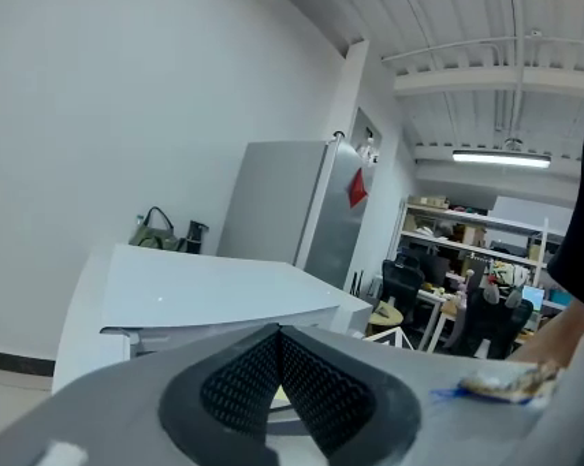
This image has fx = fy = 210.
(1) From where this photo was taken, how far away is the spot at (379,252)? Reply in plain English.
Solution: Along the camera's viewing axis, the spot at (379,252) is 247.5 cm out.
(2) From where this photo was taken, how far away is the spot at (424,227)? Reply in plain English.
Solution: Along the camera's viewing axis, the spot at (424,227) is 275.6 cm out.
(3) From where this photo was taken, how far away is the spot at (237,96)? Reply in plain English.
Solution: Along the camera's viewing axis, the spot at (237,96) is 103.6 cm out.
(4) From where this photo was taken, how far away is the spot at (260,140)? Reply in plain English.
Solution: Along the camera's viewing axis, the spot at (260,140) is 120.3 cm out.
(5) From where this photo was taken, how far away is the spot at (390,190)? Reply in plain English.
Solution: Along the camera's viewing axis, the spot at (390,190) is 252.0 cm out.
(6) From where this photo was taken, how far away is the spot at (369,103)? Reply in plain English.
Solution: Along the camera's viewing axis, the spot at (369,103) is 150.5 cm out.
